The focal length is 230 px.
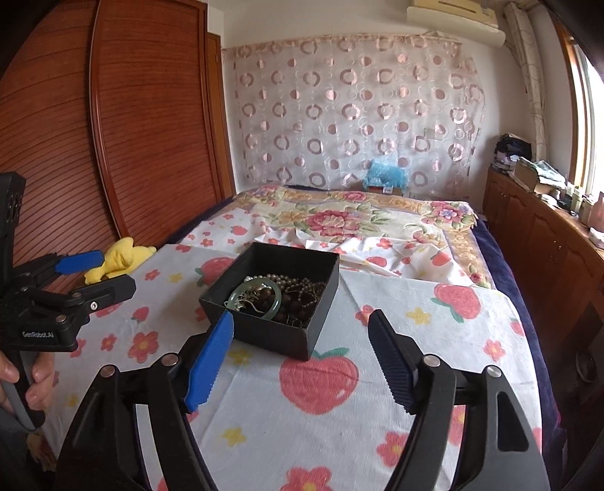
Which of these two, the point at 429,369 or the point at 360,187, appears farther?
the point at 360,187

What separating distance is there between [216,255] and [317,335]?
0.262m

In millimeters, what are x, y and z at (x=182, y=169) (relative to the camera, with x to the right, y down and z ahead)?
(-611, -438, 1036)

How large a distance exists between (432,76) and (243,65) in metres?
1.693

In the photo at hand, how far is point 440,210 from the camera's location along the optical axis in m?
1.118

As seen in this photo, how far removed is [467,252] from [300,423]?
3.206 feet

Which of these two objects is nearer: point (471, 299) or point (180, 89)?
point (471, 299)

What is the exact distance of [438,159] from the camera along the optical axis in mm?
1602

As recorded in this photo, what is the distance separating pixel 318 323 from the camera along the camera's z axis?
0.785ft

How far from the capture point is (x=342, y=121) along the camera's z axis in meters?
1.730

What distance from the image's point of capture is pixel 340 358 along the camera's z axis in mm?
227

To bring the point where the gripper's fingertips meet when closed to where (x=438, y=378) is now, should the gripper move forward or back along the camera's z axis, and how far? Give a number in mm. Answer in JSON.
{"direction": "back", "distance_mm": 70}

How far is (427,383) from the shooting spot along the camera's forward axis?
0.061 m

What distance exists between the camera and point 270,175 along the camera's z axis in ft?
7.216

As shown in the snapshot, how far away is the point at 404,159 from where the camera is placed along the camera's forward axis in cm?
175.0

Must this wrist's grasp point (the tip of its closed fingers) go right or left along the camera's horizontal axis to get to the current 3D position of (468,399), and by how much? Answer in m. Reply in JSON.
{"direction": "right", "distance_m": 0.058}

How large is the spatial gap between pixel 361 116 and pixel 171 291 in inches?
76.33

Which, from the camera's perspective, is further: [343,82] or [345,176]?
[345,176]

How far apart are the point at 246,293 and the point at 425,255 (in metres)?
0.673

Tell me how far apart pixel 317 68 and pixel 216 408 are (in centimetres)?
219.1

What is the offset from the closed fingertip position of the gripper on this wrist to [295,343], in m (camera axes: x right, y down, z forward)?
(-0.007, 0.048, 0.082)

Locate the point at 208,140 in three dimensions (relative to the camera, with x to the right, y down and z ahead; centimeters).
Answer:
(-53.3, -65.9, 115.7)

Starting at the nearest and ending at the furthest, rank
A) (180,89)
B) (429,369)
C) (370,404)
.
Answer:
1. (429,369)
2. (370,404)
3. (180,89)

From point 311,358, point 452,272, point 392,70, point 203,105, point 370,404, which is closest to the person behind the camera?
point 370,404

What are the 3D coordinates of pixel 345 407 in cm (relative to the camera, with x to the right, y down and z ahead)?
(4.1, 14.2, 18.0)

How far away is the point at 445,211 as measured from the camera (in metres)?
1.104

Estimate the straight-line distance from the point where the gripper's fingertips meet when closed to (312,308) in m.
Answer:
0.149
